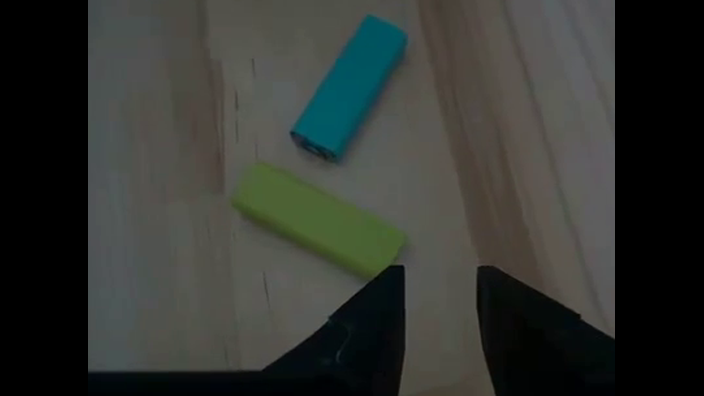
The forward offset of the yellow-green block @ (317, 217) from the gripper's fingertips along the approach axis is 73mm.
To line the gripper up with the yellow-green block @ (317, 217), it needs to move 46mm to the left.
